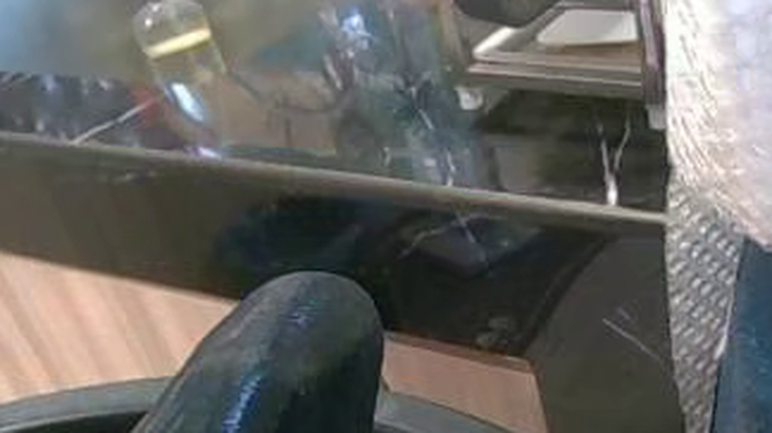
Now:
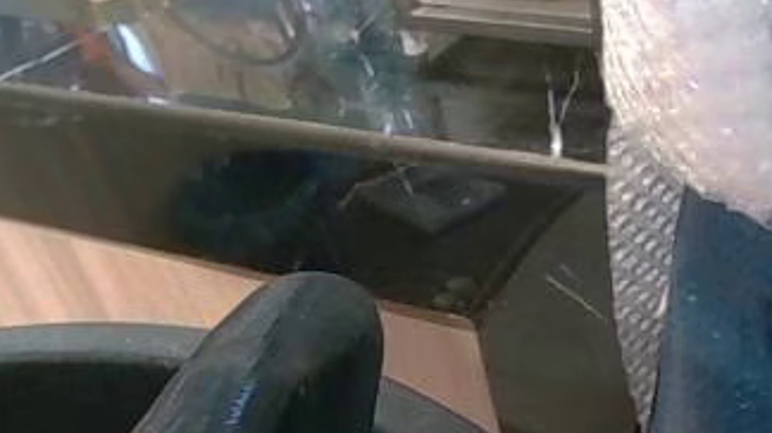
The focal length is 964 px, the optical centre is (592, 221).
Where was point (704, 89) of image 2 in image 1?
[767, 153]
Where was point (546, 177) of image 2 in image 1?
[604, 225]
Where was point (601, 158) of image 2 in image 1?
[658, 207]
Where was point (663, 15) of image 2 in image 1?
[730, 87]
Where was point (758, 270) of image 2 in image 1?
out of view
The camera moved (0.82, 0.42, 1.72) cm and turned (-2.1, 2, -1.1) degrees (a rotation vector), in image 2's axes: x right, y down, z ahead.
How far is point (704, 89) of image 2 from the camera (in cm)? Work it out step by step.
Match in image 1: (767, 153)
Lens distortion: small
With the camera's turn undone = (767, 153) rotated by (2.1, -2, 1.1) degrees = (735, 121)
Shift in y = 121 − 89 = 32 px
Pixels from centre = 121 − 221 = -100 px
Depth = (focal length × move down − pixels from centre × move ahead) ÷ shift = (964 × 0.42 − (-100) × 1.72) ÷ 32 = (404.88 − (-172)) ÷ 32 = 576.88 ÷ 32 = 18.0 cm
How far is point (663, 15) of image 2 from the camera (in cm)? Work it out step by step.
Match in image 1: (730, 87)
Lens distortion: small
With the camera's turn undone = (730, 87) rotated by (2.1, -2, 1.1) degrees = (699, 54)
Shift in y = 54 − 15 = 39 px
Pixels from centre = 54 − 221 = -167 px
Depth = (focal length × move down − pixels from centre × move ahead) ÷ shift = (964 × 0.42 − (-167) × 1.72) ÷ 39 = (404.88 − (-287.24)) ÷ 39 = 692.12 ÷ 39 = 17.7 cm
